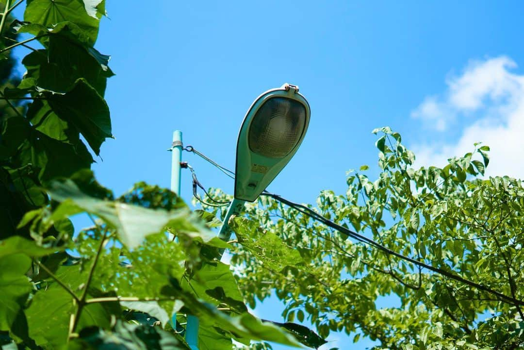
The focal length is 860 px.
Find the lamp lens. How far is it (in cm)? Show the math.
Location: (277, 127)
Edges: (258, 153), (296, 100)
Span in pixels = √((296 - 258)² + (153 - 100)²) = 65 px
Actual span ≈ 27.5 cm
Depth = focal length × actual span / span in pixels = 860 × 27.5 / 65 = 363.8 cm
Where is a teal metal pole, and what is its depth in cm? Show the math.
Location: (176, 162)
Edges: (176, 194), (177, 130)
Span in pixels = √((177 - 176)² + (194 - 130)²) = 64 px
Actual span ≈ 34.2 cm
Depth = focal length × actual span / span in pixels = 860 × 34.2 / 64 = 459.6 cm
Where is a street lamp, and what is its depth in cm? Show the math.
Location: (267, 143)
Edges: (221, 237), (294, 85)
Span in pixels = √((294 - 221)² + (237 - 85)²) = 169 px
Actual span ≈ 72.2 cm
Depth = focal length × actual span / span in pixels = 860 × 72.2 / 169 = 367.4 cm
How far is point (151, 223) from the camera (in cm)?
162.4
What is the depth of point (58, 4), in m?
3.234
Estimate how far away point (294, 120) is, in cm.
366.9
